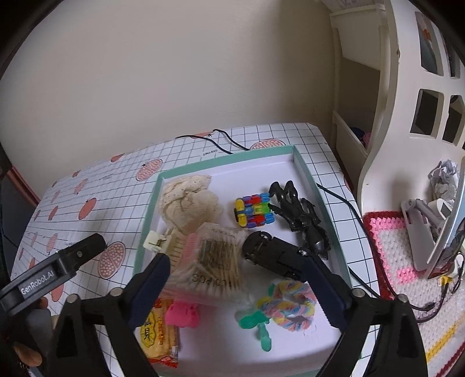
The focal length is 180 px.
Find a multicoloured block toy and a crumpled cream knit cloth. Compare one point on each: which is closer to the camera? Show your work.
Multicoloured block toy: at (254, 210), depth ≈ 19.7 cm
Crumpled cream knit cloth: at (186, 203), depth ≈ 23.1 cm
Comparison: 19.7 < 23.1
Closer to the camera: multicoloured block toy
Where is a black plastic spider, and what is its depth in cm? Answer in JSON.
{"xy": [302, 215], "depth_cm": 18.9}
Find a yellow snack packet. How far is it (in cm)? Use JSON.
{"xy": [155, 333], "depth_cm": 13.1}
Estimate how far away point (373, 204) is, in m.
0.209
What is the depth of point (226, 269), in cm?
16.3
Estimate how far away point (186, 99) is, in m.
0.411
